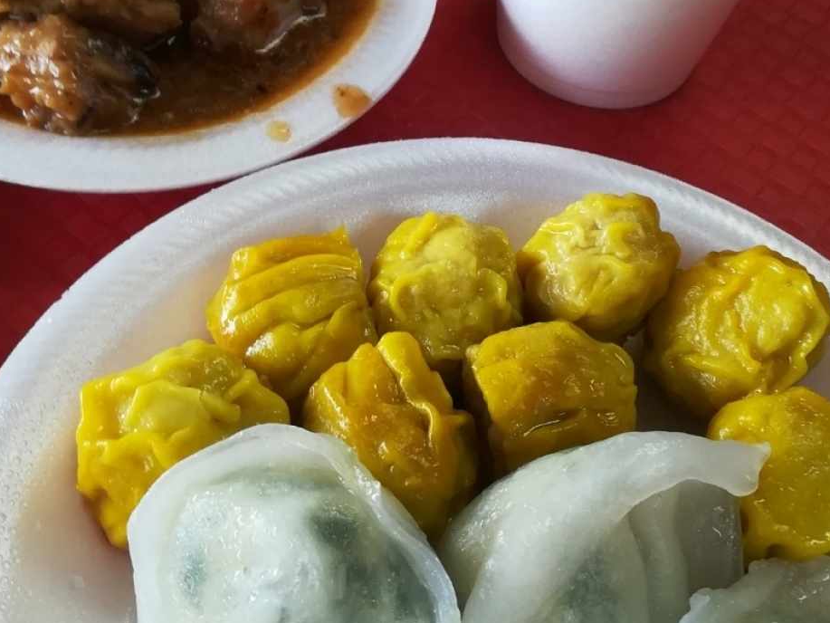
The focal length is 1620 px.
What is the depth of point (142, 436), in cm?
29.8
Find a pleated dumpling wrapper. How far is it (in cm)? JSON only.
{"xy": [594, 585], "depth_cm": 29.6}
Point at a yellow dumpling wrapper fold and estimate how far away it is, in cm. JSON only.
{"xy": [161, 422], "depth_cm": 30.2}
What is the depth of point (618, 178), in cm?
35.2
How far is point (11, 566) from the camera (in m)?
0.293
